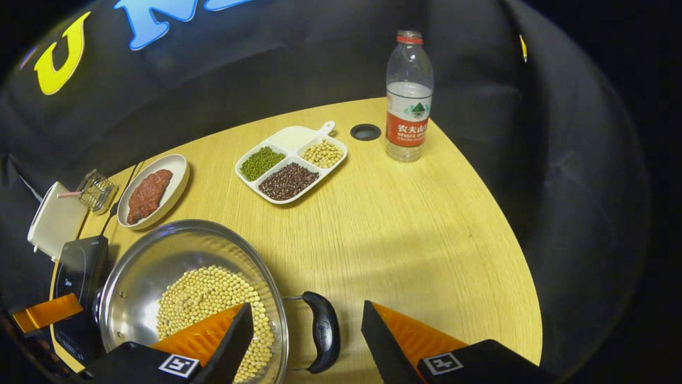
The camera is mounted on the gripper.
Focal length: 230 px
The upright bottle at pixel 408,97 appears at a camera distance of 26 cm.
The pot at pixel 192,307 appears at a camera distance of 21 cm.
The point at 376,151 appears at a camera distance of 37 cm.
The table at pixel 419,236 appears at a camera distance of 26 cm.
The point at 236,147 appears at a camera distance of 43 cm.
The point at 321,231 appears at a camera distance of 27 cm.
